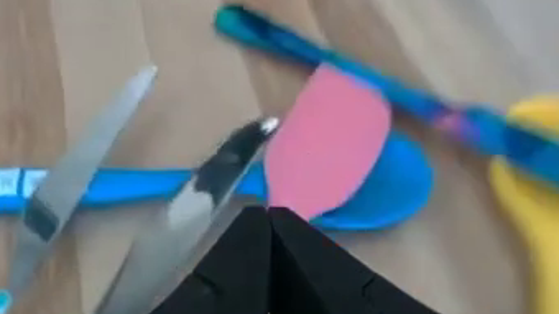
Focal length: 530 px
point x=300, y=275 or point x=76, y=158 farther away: Point x=76, y=158
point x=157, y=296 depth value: 190 mm
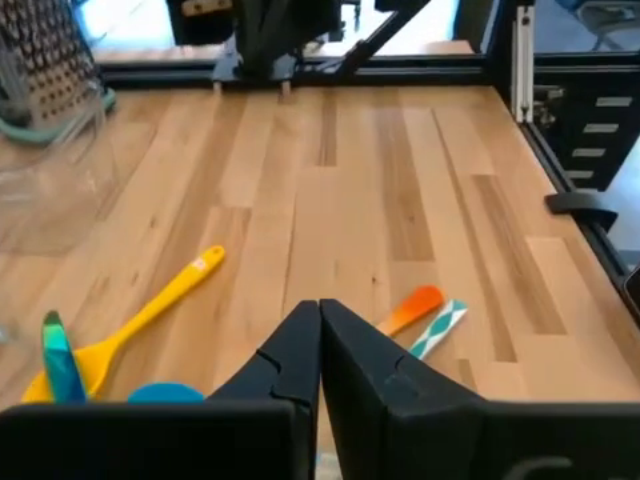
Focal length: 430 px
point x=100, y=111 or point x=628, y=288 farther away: Point x=100, y=111
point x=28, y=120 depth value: 526 mm
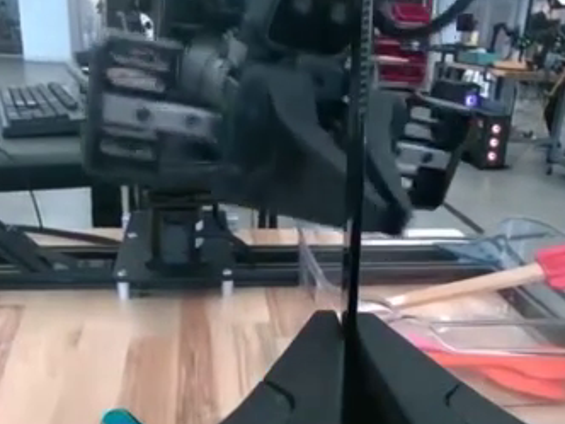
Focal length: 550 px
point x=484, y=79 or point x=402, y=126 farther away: Point x=484, y=79
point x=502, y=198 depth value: 3986 mm
